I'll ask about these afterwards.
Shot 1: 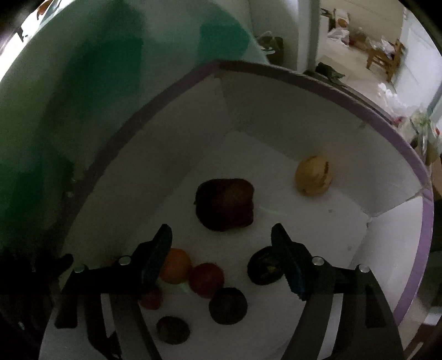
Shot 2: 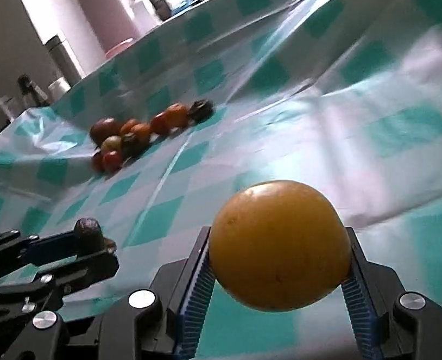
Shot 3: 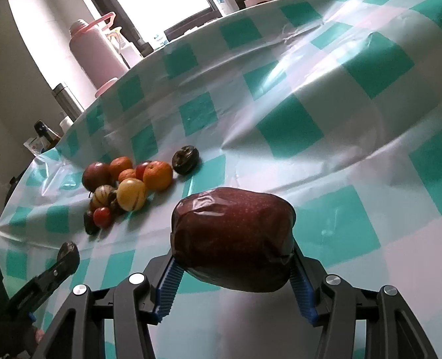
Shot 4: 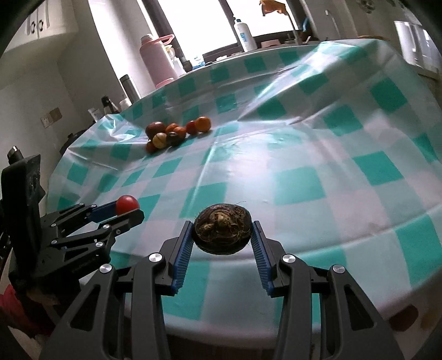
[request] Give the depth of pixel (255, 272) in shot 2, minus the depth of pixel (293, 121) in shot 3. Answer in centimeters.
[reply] -9.1 cm
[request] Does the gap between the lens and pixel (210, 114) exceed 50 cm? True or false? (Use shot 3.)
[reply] False
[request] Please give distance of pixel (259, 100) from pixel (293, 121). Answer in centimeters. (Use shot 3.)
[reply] 7.3 cm
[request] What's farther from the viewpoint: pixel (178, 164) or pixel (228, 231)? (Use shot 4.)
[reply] Pixel (178, 164)
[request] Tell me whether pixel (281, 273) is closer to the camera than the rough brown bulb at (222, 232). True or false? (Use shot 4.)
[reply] True
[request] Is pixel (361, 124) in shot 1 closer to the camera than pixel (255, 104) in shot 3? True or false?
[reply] True
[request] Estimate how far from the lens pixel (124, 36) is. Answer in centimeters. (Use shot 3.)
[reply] 80.3 cm
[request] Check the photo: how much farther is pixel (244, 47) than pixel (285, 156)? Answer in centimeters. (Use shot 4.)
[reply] 63.1 cm
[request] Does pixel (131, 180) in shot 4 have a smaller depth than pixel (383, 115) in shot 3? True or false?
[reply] False
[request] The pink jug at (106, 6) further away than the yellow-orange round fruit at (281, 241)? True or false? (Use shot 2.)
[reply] True
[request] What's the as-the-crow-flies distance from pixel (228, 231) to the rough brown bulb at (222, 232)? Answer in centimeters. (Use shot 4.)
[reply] 0.4 cm
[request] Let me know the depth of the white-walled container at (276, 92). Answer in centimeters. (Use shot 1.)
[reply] 14.7 cm
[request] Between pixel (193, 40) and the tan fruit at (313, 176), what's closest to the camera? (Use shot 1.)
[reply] Pixel (193, 40)
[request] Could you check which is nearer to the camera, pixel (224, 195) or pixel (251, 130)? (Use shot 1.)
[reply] Pixel (224, 195)
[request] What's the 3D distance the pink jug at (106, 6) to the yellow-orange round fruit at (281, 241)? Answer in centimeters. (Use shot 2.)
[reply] 92.4 cm
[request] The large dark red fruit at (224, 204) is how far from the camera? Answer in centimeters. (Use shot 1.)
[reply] 15.1 cm
